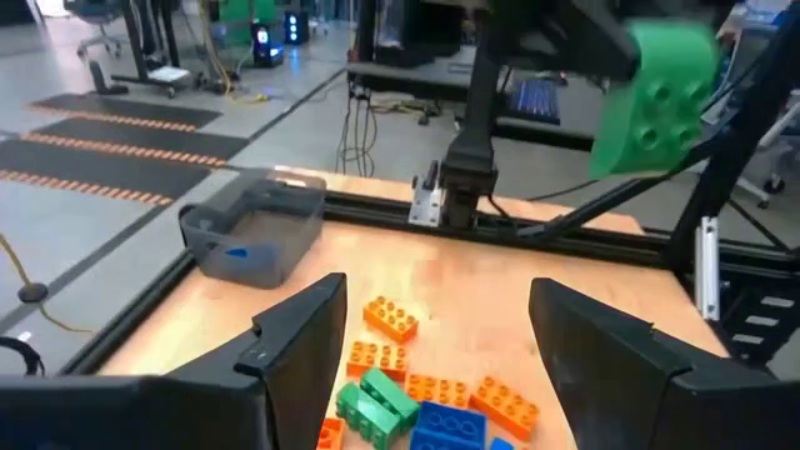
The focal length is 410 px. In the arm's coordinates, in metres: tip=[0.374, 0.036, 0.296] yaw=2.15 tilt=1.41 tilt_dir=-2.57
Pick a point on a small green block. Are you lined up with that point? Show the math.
Small green block: at (379, 386)
Going straight down, the gripper lands: below the image
Gap right in the image ≈ -0.017 m
Gap up in the image ≈ 0.187 m
Image right, in the arm's axes = (cos(yaw), sin(yaw)) = (cos(2.15), sin(2.15)) = (-0.547, 0.837)
Image up, in the arm's axes = (-sin(yaw), cos(yaw)) = (-0.837, -0.547)
Move = gap right × image right + gap up × image up = -0.017 × (-0.547, 0.837) + 0.187 × (-0.837, -0.547) = (-0.147, -0.117) m
New position = tip + move = (0.374, 0.036) + (-0.147, -0.117) = (0.227, -0.081) m
Distance to move = √((-0.147)² + (-0.117)²) = 0.188 m
Lined up (within 0.02 m)? 0.188 ≥ 0.02, so no
